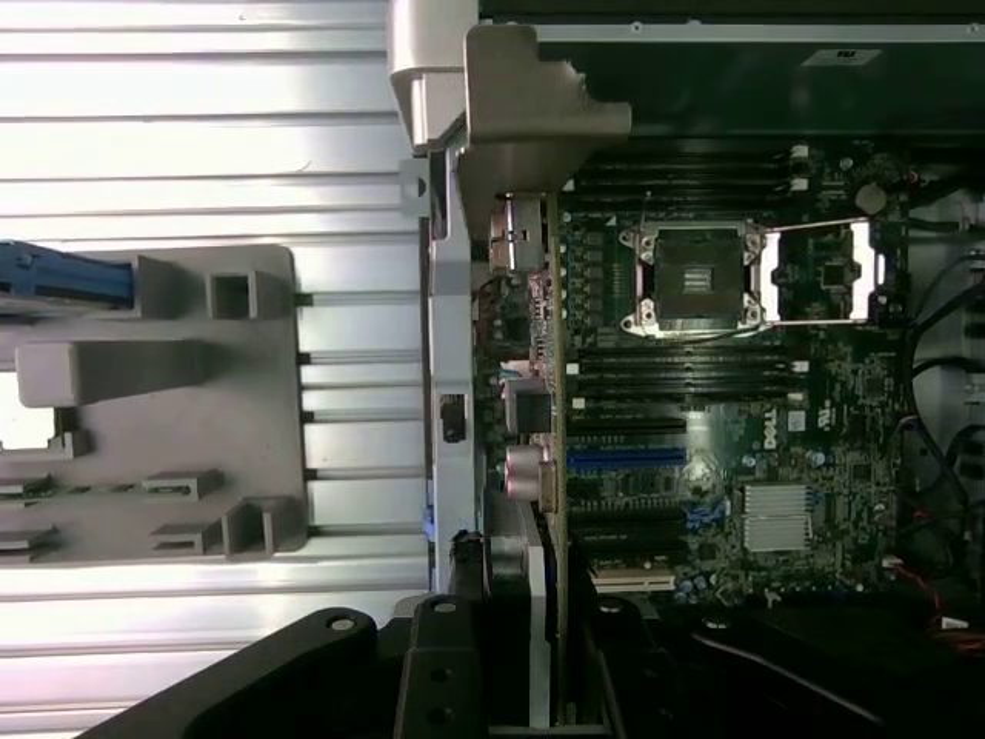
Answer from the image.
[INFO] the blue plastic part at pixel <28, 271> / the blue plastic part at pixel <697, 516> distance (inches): 16
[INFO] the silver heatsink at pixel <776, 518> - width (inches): 2
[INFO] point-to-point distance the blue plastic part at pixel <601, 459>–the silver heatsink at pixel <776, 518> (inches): 5
